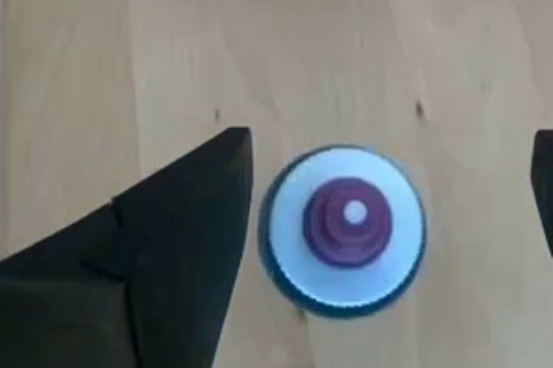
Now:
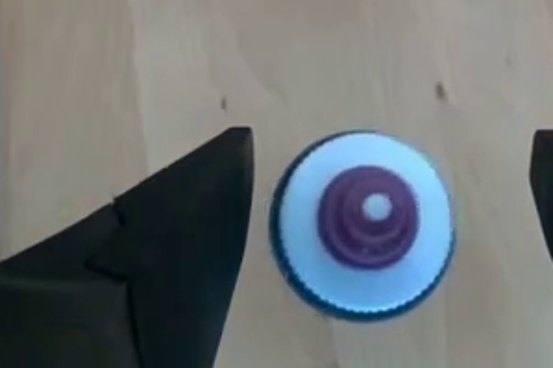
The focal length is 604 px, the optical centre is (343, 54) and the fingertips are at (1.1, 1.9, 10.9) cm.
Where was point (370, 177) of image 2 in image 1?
[350, 186]
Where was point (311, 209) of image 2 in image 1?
[297, 214]
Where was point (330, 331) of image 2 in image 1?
[306, 331]
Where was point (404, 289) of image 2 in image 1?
[378, 286]
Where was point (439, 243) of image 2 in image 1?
[410, 246]
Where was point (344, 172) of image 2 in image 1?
[328, 182]
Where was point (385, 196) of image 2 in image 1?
[363, 204]
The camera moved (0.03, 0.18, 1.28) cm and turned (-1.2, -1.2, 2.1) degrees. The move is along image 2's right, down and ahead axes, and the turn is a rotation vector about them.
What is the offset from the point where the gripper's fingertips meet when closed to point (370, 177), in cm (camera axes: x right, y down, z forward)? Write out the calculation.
Match in image 1: (350, 186)
Lens distortion: small
Without the rotation = (350, 186) rotated by (1.2, 1.2, -2.1) degrees = (367, 172)
Disparity in y = 172 - 177 = -5 px, too small to triangulate
Depth by eye ≈ 9.1 cm
Right of the camera = (x - centre x) · depth / focal length = (370 - 343) · 9.1 / 604 = 0.4 cm
Down from the camera = (y - centre y) · depth / focal length = (177 - 54) · 9.1 / 604 = 1.9 cm
Offset = (right, down, depth) - fingertips = (0.4, 1.9, 9.1) - (1.1, 1.9, 10.9) = (-0.7, 0.0, -1.8) cm
Would closing now pinch that exact spot? yes
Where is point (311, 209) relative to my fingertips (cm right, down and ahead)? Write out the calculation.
Match in image 1: (297, 214)
Lens distortion: small
Without the rotation = (297, 214) rotated by (1.2, 1.2, -2.1) degrees = (316, 202)
Disparity in y = 202 - 209 = -7 px, too small to triangulate
Depth by eye ≈ 8.9 cm
Right of the camera = (x - centre x) · depth / focal length = (311 - 343) · 8.9 / 604 = -0.5 cm
Down from the camera = (y - centre y) · depth / focal length = (209 - 54) · 8.9 / 604 = 2.3 cm
Offset = (right, down, depth) - fingertips = (-0.5, 2.3, 8.9) - (1.1, 1.9, 10.9) = (-1.6, 0.4, -2.0) cm
Would closing now pinch that exact spot? yes
